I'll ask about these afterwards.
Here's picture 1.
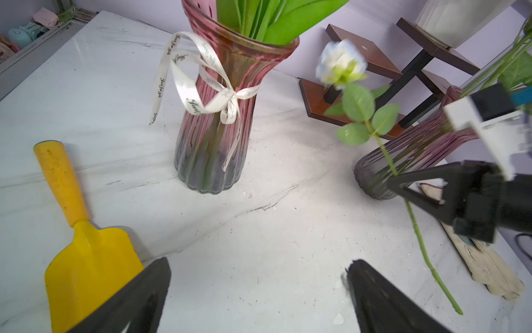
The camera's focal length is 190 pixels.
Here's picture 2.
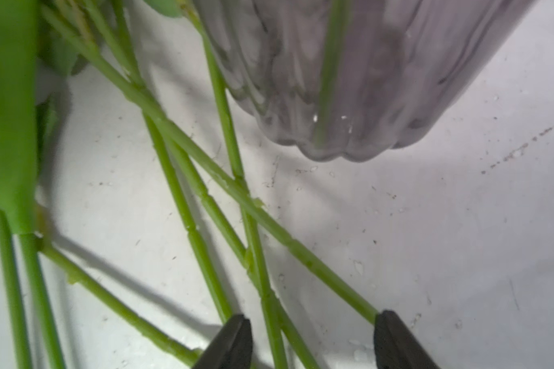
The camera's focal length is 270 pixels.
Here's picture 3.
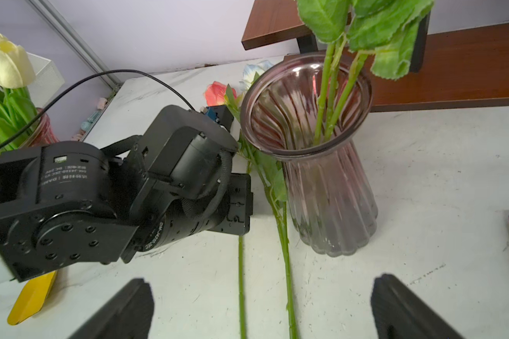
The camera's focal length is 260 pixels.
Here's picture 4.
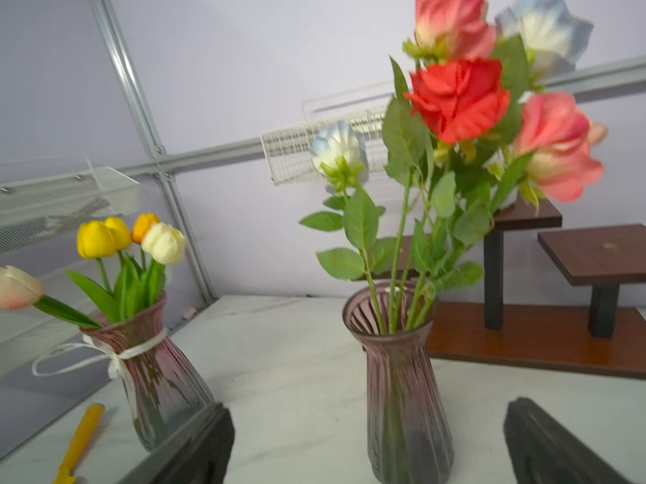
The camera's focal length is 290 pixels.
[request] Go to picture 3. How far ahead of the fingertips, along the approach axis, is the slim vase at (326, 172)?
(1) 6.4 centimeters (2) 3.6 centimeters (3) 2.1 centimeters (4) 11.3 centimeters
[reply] 4
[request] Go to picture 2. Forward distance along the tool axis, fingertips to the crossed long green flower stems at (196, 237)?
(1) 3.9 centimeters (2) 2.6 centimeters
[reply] 1
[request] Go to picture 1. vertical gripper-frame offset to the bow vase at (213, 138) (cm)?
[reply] Up by 1.8 centimeters.
